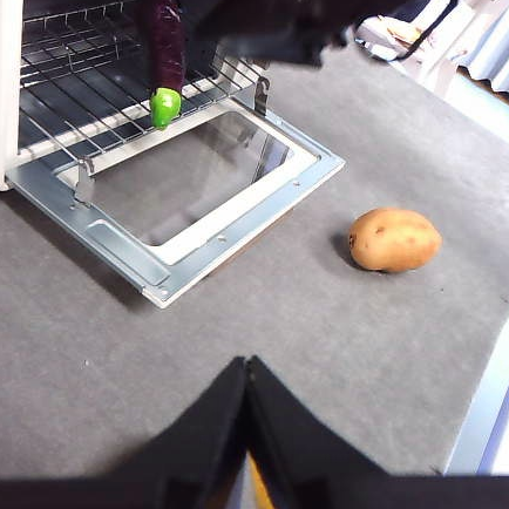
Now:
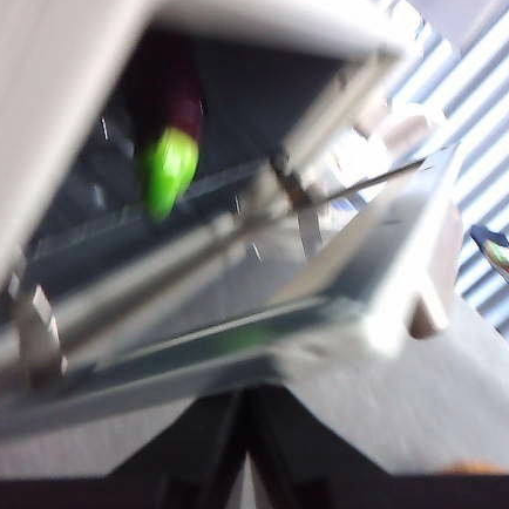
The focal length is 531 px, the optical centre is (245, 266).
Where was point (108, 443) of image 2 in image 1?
[126, 201]
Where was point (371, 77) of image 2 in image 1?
out of view
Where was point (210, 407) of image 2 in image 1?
on the gripper
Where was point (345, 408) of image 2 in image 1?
[307, 195]
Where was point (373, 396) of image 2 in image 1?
[338, 190]
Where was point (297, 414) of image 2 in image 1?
on the gripper
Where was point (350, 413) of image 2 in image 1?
[311, 198]
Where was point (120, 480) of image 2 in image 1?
on the gripper
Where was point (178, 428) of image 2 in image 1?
on the gripper
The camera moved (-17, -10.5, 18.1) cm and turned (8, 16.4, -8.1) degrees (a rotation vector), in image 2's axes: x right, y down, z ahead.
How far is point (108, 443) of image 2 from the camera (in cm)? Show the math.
Match in image 1: (126, 201)
Lens distortion: small
With the camera's turn undone = (126, 201) rotated by (-8, -16.4, 8.1) degrees = (-41, 243)
Disparity in y = 243 − 443 = -200 px
Pixels from centre = 243 − 266 = -23 px
Depth = (focal length × move down − pixels from centre × move ahead) / disparity = (531 × (-10.5) − (-23) × 18.1) / (-200) = (-5575.5 − (-416.3)) / (-200) = -5159.2 / (-200) = 25.8 cm
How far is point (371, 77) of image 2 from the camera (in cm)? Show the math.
Match in image 1: out of view, so can't triangulate
Depth ≈ 33.3 cm
